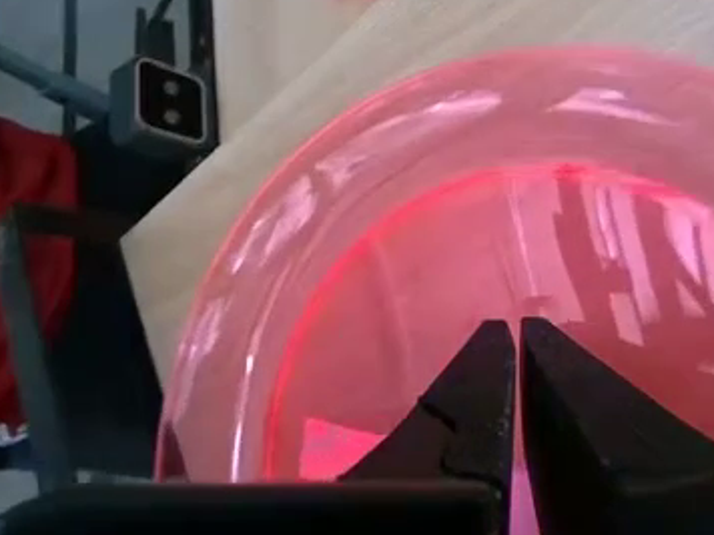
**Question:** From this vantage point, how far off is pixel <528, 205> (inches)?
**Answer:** Roughly 4.5 inches from the viewpoint.

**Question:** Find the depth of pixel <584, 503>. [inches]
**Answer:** Around 2.6 inches.

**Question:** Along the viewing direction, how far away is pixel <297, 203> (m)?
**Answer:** Close to 0.145 meters.

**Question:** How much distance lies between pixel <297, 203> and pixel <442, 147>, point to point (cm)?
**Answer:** Straight line: 3.6 centimeters.

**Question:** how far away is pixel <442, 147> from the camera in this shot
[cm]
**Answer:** Its depth is about 12.5 centimeters.

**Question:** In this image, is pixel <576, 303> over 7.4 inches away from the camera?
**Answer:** no

